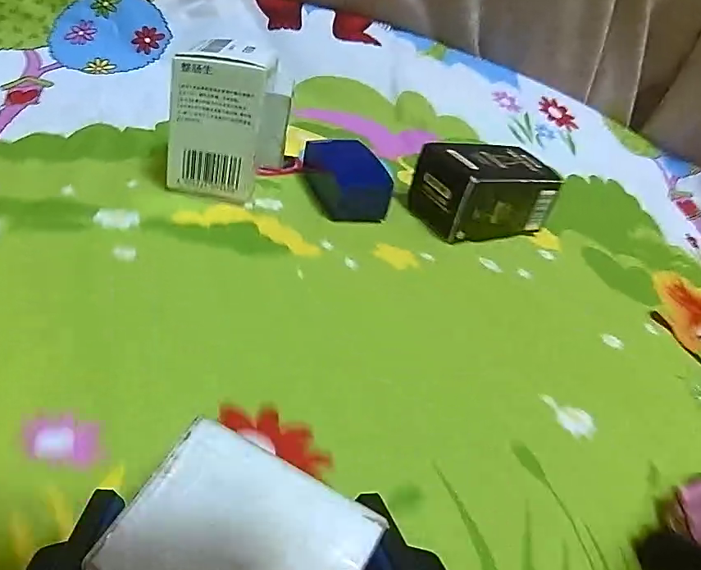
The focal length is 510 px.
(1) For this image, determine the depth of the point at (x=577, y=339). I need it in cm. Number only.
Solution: 22.7
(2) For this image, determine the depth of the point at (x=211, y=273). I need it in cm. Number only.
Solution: 18.8
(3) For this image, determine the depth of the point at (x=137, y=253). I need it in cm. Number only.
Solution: 18.6
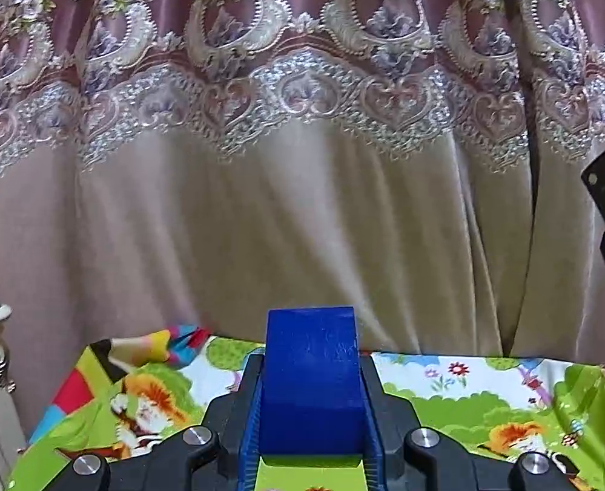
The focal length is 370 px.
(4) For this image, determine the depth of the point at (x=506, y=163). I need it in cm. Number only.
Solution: 58.7
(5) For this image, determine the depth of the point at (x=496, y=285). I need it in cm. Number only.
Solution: 66.4
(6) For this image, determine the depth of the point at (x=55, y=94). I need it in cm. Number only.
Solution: 62.4
